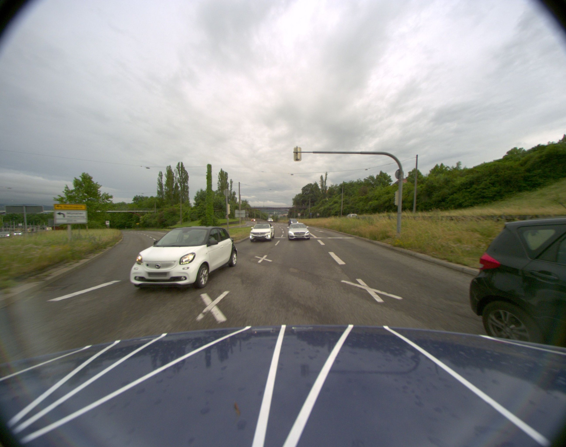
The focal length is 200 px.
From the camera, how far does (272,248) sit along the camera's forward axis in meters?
12.9

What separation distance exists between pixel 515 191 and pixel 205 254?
3685cm

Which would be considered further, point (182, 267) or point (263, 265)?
point (263, 265)

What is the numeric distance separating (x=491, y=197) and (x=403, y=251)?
27592 millimetres

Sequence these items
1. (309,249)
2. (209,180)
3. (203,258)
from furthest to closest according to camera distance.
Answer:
(209,180), (309,249), (203,258)

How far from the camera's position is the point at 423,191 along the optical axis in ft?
117

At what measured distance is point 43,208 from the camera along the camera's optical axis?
656 inches

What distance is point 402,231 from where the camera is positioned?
1277cm

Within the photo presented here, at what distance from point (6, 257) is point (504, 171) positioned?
137ft

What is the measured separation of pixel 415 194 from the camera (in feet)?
119

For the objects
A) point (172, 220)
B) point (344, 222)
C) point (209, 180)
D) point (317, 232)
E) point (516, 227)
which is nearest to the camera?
point (516, 227)

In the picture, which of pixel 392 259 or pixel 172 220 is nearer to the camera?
pixel 392 259

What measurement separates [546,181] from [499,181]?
12.6 feet

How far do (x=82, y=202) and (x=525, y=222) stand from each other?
5234 centimetres

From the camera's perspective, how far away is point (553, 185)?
72.9 ft

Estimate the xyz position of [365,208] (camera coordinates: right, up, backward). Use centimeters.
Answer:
(2231, 467, -5469)

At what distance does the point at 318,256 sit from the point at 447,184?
35825 mm

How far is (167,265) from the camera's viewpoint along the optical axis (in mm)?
4460

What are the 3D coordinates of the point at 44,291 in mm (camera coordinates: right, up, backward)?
(-6265, -1723, -5199)

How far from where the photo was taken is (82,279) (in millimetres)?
6413

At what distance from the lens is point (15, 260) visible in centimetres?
564

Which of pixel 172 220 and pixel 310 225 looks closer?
pixel 310 225

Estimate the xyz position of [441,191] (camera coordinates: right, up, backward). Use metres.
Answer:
(25.56, 5.51, -32.21)
